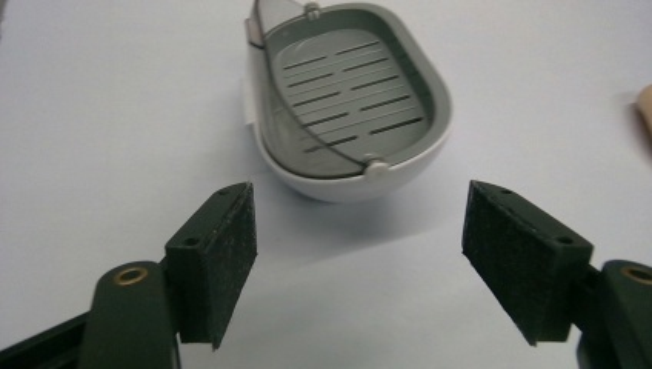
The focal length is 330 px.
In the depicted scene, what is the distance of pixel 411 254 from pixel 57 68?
0.795ft

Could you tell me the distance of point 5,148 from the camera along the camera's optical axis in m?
0.169

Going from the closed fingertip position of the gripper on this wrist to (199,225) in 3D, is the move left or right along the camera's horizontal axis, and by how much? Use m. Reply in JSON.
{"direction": "left", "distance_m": 0.038}

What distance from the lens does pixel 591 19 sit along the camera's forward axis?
350 millimetres

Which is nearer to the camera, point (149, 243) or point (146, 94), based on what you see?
point (149, 243)

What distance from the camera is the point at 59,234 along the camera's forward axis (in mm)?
145

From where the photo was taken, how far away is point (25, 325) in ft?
0.402

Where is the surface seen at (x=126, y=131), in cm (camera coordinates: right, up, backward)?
(-11.1, 3.0, -18.5)

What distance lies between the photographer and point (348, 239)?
0.523 feet

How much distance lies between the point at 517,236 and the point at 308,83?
138 millimetres

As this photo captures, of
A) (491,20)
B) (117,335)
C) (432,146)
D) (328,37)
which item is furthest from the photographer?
(491,20)

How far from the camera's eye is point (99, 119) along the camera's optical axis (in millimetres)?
188

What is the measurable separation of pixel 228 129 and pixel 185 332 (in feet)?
0.466

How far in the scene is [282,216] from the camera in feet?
0.535

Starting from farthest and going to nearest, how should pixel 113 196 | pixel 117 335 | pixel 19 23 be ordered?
pixel 19 23 > pixel 113 196 > pixel 117 335

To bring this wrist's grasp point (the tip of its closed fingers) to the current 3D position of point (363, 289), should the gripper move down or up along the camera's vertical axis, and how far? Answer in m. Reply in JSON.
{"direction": "down", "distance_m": 0.038}

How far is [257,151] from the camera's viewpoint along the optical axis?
0.611 ft

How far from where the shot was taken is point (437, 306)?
0.473 feet

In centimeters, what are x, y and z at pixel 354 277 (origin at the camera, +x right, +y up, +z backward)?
(1.2, -4.1, -14.8)

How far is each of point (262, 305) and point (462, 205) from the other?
0.115 m

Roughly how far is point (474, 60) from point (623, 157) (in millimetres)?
124

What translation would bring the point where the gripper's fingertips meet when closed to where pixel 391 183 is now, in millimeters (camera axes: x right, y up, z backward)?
(18, 8, -27)

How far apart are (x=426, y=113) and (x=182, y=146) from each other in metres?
0.129

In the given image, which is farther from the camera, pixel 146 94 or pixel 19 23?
pixel 19 23

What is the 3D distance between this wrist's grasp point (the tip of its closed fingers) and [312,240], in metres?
0.050

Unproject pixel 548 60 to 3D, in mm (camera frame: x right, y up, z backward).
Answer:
(193, 108, -288)

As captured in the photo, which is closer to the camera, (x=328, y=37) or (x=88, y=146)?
(x=88, y=146)
